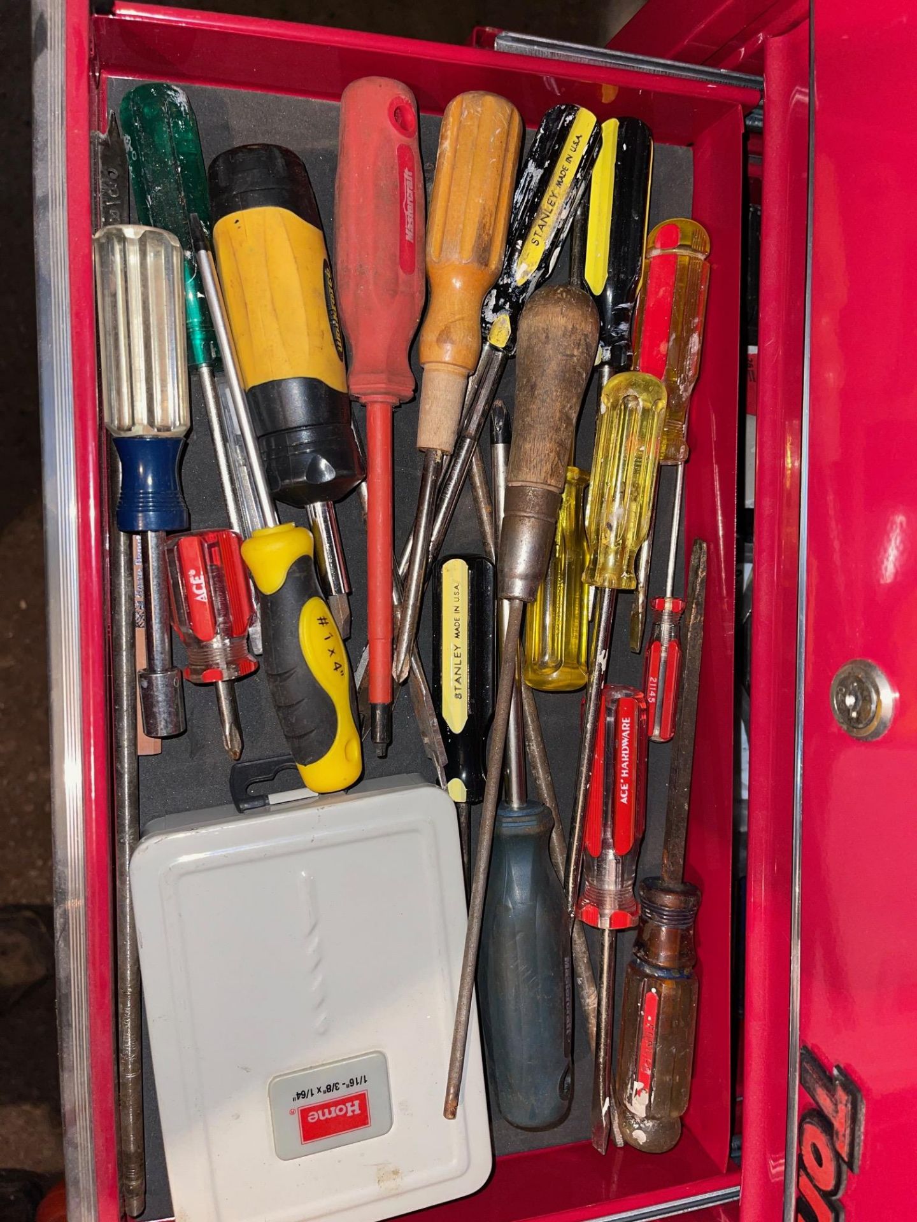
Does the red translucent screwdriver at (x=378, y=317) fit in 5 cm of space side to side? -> Yep.
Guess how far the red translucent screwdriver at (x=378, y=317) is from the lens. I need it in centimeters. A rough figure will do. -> Approximately 40 cm.
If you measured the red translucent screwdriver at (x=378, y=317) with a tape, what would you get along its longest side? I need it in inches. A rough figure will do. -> Approximately 9 in.
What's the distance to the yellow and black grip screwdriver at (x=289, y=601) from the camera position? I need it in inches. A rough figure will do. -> Approximately 15 in.
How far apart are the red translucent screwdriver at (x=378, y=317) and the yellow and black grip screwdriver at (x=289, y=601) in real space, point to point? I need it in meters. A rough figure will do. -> Approximately 0.10 m.
